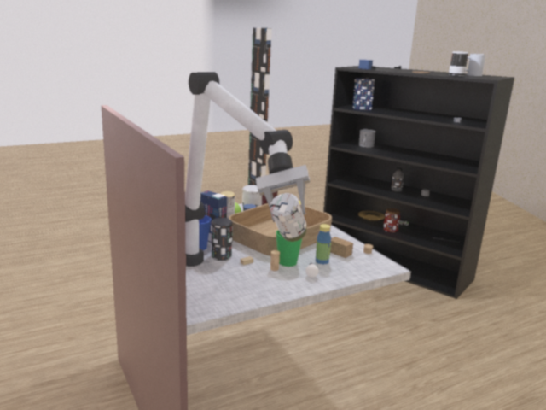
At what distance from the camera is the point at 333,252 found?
1.657 meters

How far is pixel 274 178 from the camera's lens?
1.182m

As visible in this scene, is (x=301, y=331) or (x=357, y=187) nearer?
(x=301, y=331)

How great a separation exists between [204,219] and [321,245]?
1.295 ft

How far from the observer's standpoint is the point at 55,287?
2.556 m

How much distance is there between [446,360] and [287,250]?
1.065 metres

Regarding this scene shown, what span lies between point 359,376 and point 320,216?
68.9cm

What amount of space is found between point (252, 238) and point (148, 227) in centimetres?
41.7

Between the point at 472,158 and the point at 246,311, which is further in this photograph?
the point at 472,158

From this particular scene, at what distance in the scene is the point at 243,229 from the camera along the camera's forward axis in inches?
65.76

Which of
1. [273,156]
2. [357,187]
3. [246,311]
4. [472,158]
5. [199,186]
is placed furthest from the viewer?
[357,187]

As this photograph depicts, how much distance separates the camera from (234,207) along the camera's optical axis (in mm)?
1786

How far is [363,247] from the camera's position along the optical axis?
1.678 m

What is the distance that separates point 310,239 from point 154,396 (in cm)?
70.2

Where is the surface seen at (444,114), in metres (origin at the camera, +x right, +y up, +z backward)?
(0.917, 0.481, -2.741)

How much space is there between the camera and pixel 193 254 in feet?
4.976

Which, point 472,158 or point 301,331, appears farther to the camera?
point 472,158

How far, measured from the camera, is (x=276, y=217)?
1.069 meters

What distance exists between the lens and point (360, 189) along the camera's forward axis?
2888 millimetres

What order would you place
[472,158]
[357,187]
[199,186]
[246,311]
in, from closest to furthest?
[246,311] → [199,186] → [472,158] → [357,187]

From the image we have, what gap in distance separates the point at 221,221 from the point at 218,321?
0.374 metres

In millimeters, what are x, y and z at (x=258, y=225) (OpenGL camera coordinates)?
(-55, -77, -1851)

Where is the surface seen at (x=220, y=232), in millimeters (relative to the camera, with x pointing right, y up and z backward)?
(-160, -85, -1533)
